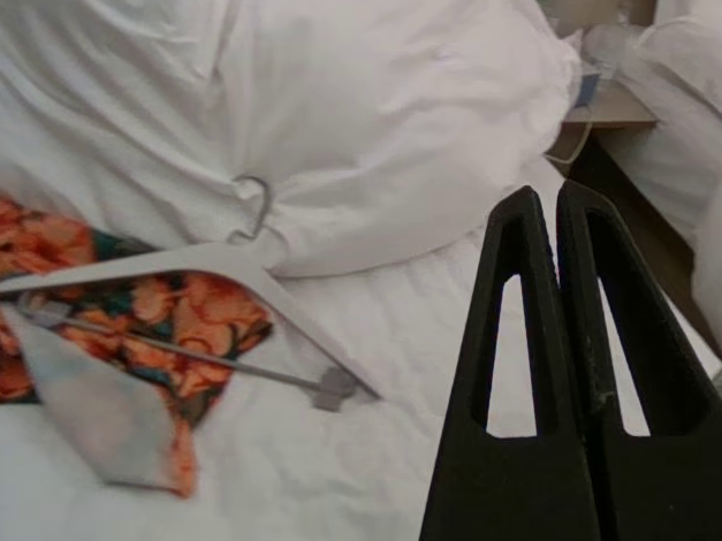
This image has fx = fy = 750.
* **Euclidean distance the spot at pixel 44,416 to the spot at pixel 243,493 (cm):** 21.8
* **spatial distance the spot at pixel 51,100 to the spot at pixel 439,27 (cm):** 50.3
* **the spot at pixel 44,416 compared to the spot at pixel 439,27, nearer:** spot at pixel 44,416
